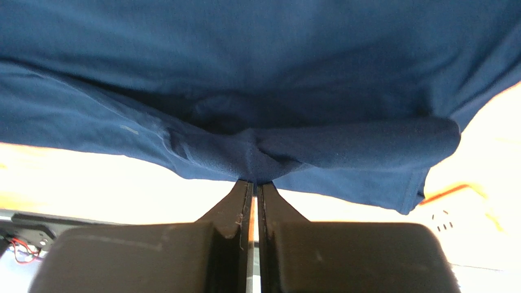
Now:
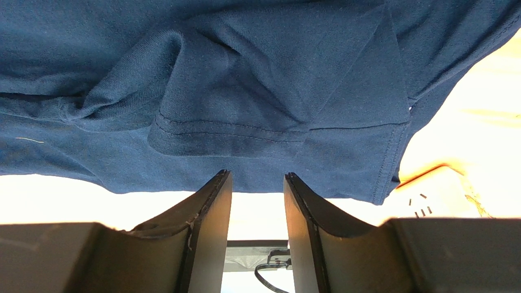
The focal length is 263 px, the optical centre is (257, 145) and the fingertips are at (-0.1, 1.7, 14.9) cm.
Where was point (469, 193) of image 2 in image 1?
[489, 213]
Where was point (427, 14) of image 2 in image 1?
[456, 55]
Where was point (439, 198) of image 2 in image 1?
[460, 214]
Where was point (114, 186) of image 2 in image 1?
[184, 173]
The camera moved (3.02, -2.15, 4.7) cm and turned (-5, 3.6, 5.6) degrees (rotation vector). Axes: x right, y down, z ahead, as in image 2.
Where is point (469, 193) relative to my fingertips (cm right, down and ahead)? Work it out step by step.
Same point in image 1: (489, 213)
Lens distortion: small
Corrected for the turn = (489, 213) rotated by (5, -3.6, -5.6) degrees = (462, 166)
Shift in y = 166 - 193 = -27 px
Pixels from centre = 166 - 145 = 21 px
Depth = (focal length × move down - pixels from centre × move ahead) / shift = (263 × (-2.15) - 21 × 4.7) / (-27) = (-565.45 - 98.7) / (-27) = -664.15 / (-27) = 24.6 cm
Right of the camera ≈ 20.1 cm
Down from the camera ≈ 4.5 cm
From the fingertips = (right, down, depth) - fingertips = (20.1, 4.5, 24.6) - (-0.1, 1.7, 14.9) = (20.2, 2.8, 9.7) cm
If I closed now, would that point be between the fingertips? no
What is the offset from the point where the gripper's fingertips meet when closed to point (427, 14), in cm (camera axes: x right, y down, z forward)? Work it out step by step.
Same point in image 1: (456, 55)
Lens distortion: small
Corrected for the turn = (456, 55) rotated by (5, -3.6, -5.6) degrees = (427, 15)
Shift in y = 15 - 14 = 1 px, too small to triangulate
Depth ≈ 13.3 cm
Right of the camera ≈ 8.7 cm
Down from the camera ≈ -6.8 cm
From the fingertips = (right, down, depth) - fingertips = (8.7, -6.8, 13.3) - (-0.1, 1.7, 14.9) = (8.8, -8.5, -1.6) cm
If I closed now, would that point be between the fingertips? no
